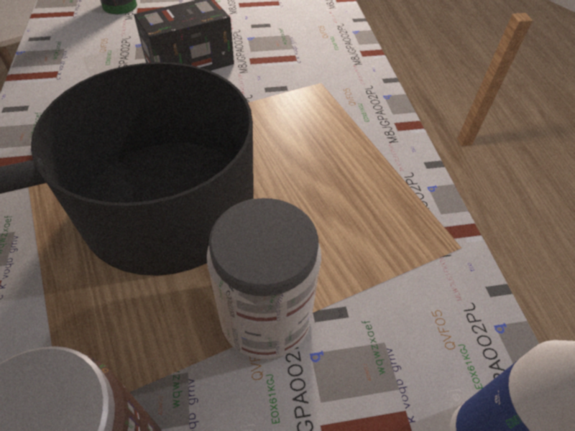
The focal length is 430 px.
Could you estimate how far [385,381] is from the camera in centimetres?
37.9

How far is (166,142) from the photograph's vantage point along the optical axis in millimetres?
548

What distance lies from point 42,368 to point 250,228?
0.152 metres

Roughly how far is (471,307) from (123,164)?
1.373 ft

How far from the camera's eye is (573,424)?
229mm

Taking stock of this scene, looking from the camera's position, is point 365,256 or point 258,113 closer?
point 365,256

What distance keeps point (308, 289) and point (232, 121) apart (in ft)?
0.801

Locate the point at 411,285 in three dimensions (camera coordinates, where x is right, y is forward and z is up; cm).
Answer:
(12.5, 43.9, -7.1)

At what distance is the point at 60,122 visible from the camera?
1.420ft

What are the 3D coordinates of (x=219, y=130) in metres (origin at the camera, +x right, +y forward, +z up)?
(-0.080, 0.514, 0.101)

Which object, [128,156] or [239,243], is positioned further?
[128,156]

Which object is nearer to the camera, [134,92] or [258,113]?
[134,92]

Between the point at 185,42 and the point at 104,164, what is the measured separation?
8.42 inches

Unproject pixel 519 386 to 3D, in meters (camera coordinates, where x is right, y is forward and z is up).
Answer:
(0.136, 0.255, -0.101)

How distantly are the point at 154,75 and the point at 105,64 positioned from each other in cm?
23.9

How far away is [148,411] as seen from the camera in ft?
1.178

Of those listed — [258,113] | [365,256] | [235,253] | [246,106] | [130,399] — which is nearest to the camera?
[130,399]

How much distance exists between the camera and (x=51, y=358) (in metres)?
0.233

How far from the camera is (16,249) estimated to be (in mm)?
452

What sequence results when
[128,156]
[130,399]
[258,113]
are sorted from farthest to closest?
[258,113]
[128,156]
[130,399]

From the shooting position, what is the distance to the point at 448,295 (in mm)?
433

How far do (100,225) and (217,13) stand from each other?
1.265 ft

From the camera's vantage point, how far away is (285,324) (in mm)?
333
